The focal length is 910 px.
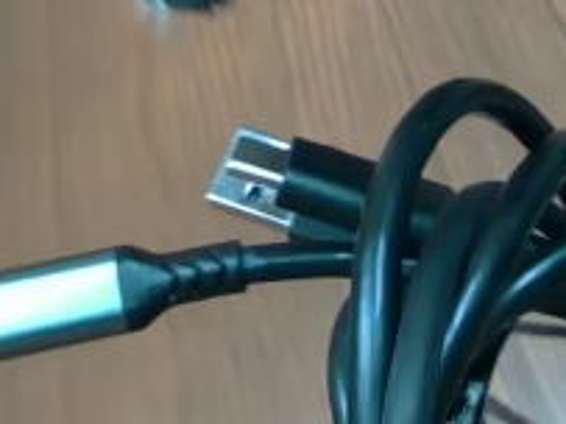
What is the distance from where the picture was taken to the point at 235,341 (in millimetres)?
527

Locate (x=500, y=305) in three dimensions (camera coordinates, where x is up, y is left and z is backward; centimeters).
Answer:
(-0.9, -2.2, -8.8)

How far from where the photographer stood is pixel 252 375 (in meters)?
0.51

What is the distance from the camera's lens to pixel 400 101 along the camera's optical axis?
0.51 metres

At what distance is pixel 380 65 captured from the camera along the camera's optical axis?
20.86 inches

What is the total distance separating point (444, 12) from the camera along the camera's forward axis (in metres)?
0.51

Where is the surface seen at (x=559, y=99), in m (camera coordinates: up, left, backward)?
(0.058, -0.143, -0.451)

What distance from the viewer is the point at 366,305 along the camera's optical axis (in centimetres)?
8.5

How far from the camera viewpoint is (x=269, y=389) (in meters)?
0.50

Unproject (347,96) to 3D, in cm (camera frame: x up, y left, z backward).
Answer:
(6.9, -4.0, -53.8)

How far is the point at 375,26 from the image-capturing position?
0.54m

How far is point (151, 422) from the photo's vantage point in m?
0.55
